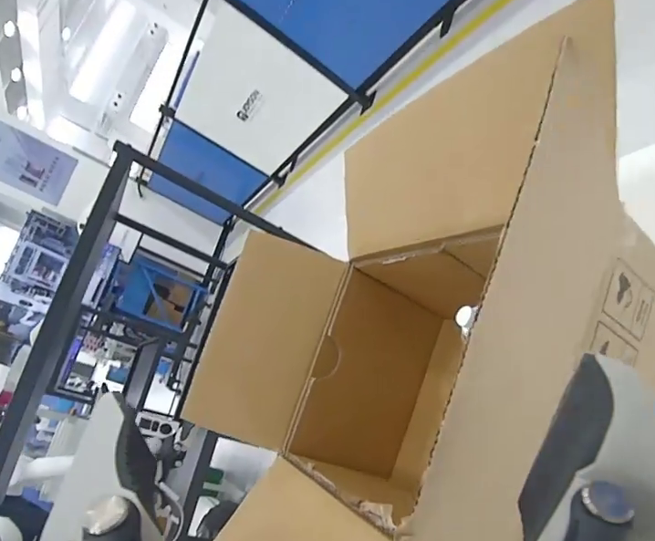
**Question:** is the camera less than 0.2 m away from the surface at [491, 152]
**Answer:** no

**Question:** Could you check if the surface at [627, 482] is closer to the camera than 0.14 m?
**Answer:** yes

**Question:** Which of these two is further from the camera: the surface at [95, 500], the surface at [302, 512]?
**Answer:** surface at [302, 512]

